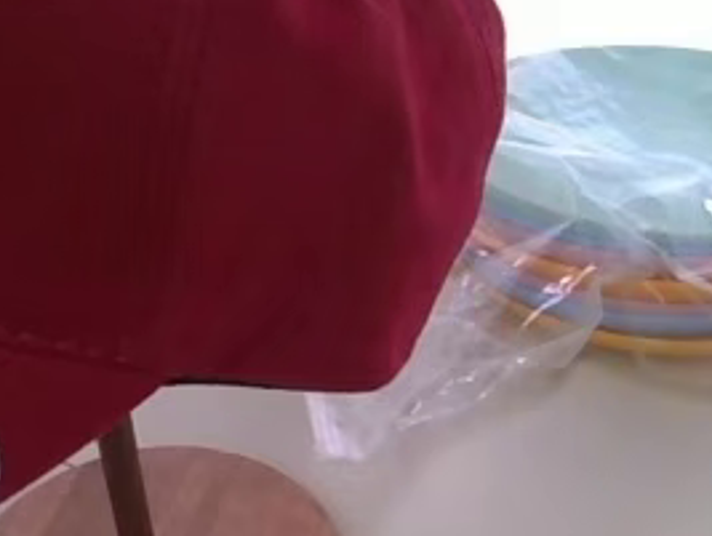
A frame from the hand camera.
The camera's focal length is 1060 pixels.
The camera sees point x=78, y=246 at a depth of 7.0 inches.
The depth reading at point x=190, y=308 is 7.2 inches.
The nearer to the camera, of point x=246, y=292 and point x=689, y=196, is point x=246, y=292.
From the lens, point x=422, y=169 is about 7.9 inches away.
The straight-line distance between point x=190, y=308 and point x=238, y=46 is 1.8 inches.
